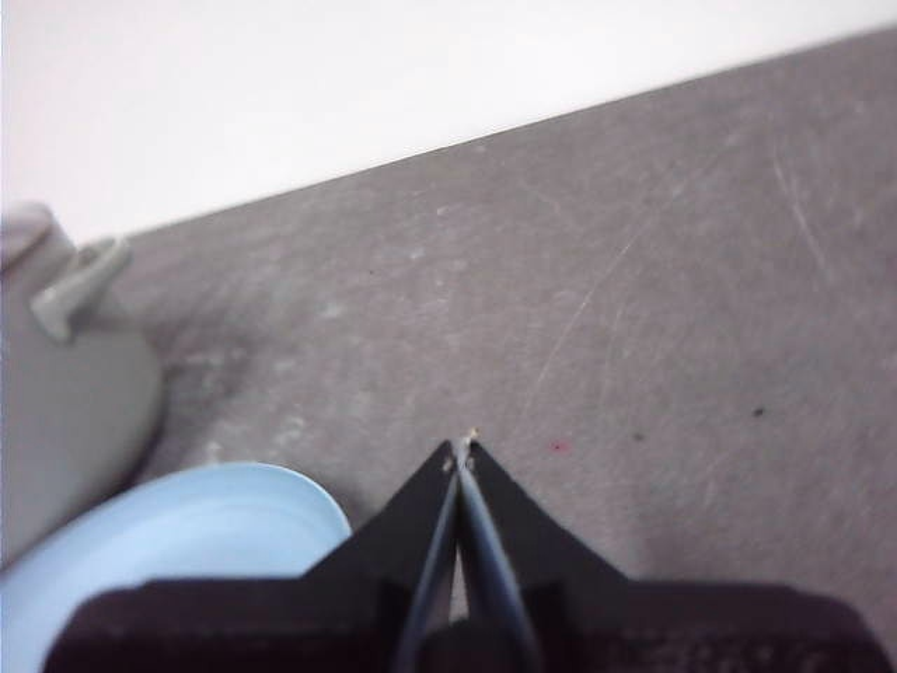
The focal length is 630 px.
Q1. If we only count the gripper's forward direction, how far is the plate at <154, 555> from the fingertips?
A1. Estimated 0.134 metres.

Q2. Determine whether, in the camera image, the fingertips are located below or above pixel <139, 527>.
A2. The fingertips appear above pixel <139, 527> in the camera image.

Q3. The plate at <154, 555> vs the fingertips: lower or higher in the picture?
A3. The plate at <154, 555> is lower in the picture.

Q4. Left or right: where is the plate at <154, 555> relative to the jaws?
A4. I'd say left.

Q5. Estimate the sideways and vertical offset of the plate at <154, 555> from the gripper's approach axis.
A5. The gripper should go 0.148 metres to the left and 0.140 metres down.

